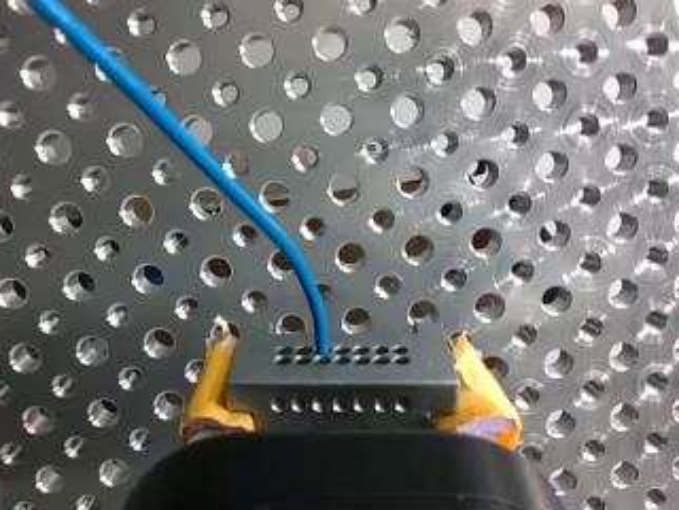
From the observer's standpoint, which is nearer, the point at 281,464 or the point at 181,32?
the point at 281,464

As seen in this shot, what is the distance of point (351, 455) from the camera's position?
0.266ft

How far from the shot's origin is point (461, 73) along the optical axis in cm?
18.1

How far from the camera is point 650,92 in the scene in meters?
0.18

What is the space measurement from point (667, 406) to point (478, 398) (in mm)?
114

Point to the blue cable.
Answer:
(198,160)

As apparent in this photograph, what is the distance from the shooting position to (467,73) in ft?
0.59

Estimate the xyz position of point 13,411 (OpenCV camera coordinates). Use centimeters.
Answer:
(-10.0, 4.8, 19.4)

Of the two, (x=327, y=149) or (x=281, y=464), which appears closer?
(x=281, y=464)

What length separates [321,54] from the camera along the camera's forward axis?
18.0 centimetres

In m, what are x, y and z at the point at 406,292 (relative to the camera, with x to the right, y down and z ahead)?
(0.020, 0.011, 0.192)

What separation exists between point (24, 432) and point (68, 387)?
2.0 centimetres

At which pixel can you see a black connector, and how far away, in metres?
(346, 385), 0.116 metres

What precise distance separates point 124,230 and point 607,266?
0.14 m

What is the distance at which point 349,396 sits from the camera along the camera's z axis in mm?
116

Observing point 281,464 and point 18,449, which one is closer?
point 281,464

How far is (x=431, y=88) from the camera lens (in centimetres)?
18.1

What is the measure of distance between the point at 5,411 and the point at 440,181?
5.86 inches

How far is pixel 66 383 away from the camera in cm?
19.4
